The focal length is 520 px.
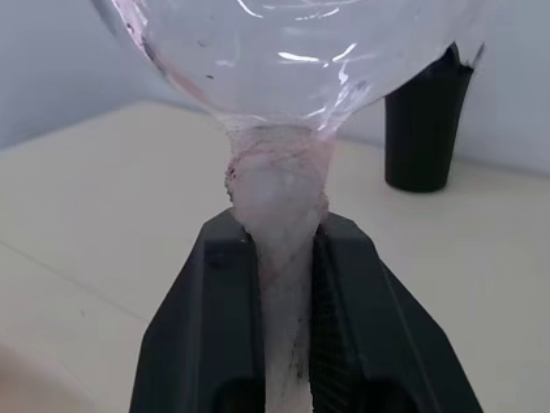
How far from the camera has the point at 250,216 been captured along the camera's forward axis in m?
0.080

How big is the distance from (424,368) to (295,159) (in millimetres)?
34

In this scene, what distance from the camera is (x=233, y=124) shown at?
0.300 ft

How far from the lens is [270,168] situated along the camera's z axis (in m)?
0.078

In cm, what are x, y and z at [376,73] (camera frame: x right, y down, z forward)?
(1.9, -2.6, 9.9)

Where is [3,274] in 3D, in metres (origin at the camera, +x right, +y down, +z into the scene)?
(-0.230, 0.058, 0.416)

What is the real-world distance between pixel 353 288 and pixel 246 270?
0.57 inches

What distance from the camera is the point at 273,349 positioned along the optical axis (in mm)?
85

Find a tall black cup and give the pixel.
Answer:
(432, 121)

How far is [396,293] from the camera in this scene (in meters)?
0.073

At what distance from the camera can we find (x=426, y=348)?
0.067 meters

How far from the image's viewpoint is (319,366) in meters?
0.078

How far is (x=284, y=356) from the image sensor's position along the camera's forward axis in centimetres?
8.6
